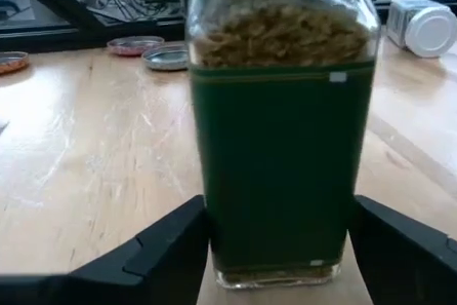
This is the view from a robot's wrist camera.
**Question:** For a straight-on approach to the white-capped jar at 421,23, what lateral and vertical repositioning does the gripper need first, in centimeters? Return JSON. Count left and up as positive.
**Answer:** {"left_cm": -15.3, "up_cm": 6.2}

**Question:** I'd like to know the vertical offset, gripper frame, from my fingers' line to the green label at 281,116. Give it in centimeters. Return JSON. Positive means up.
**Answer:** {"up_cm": 3.7}

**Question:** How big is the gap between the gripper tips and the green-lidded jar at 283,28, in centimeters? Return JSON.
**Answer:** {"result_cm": 6.1}

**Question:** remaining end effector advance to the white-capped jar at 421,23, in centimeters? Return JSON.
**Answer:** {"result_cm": 24.0}

